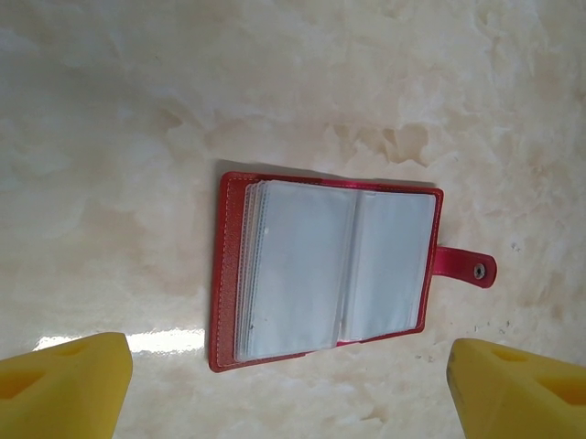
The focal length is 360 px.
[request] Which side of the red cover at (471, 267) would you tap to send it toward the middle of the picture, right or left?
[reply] Right
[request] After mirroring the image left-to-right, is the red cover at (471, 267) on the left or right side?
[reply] Left
